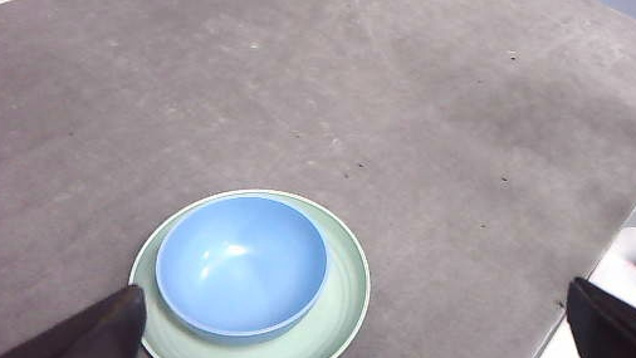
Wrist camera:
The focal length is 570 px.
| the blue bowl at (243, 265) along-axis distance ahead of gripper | 34.7cm. |
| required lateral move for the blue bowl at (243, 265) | Left. |
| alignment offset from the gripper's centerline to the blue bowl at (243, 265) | 10.6cm to the left, then 20.0cm down. |
